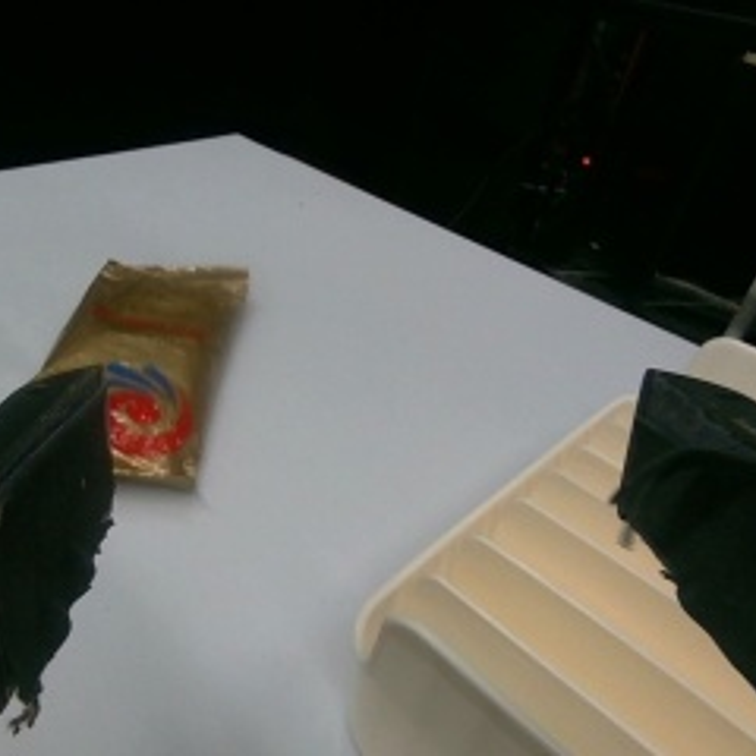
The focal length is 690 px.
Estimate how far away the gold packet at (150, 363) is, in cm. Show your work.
Actual size ≈ 8.1 cm
Endpoints: (62, 340), (214, 381)
Apparent size = √((214 - 62)² + (381 - 340)²) = 157 px
Distance = focal length · actual size / apparent size = 690 · 8.1 / 157 = 35.6 cm
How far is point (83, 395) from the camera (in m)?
0.090
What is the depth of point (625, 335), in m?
0.488
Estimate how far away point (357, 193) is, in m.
0.653
